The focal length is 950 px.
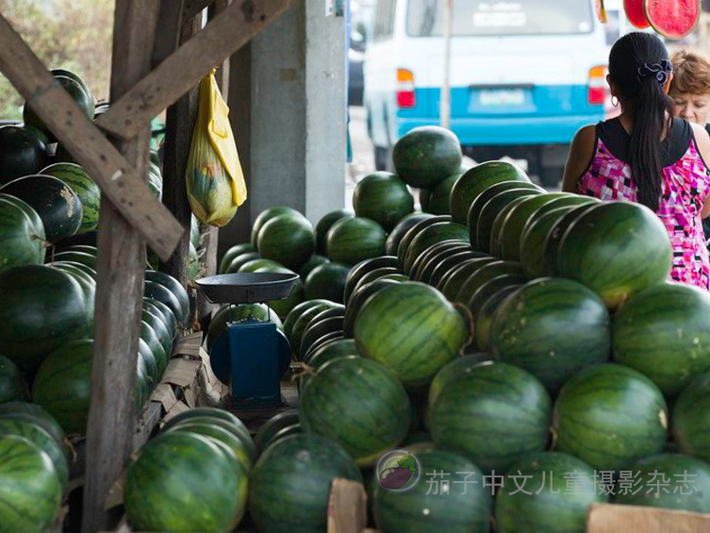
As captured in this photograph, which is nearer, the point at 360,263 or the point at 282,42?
the point at 360,263

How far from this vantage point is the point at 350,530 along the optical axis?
8.23 ft

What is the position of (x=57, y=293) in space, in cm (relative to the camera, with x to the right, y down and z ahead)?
(-108, 10, 347)

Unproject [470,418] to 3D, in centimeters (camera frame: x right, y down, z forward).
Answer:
(30, 40, 249)

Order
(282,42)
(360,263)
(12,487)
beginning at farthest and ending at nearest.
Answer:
1. (282,42)
2. (360,263)
3. (12,487)

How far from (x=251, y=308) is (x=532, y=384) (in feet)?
8.27

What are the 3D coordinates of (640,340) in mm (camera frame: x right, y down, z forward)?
(778, 200, 2578)

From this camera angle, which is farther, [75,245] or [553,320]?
[75,245]

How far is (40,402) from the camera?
10.6 feet

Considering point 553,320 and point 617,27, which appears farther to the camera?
point 617,27

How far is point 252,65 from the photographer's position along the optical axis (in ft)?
23.6

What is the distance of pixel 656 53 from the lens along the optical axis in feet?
12.2

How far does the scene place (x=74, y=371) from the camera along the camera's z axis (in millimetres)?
3237

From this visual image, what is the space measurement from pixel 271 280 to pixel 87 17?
12438 millimetres

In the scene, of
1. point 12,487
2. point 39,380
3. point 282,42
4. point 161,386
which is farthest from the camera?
point 282,42

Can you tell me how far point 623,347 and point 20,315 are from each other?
2.07 metres

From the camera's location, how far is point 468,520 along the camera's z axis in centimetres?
242

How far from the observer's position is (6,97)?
47.6 feet

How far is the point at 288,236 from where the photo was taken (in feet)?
19.5

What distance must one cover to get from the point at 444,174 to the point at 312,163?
1.95 metres

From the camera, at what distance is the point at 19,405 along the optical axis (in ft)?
9.53

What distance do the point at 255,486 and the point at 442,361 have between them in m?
0.65

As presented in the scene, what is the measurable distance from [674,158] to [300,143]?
3851mm
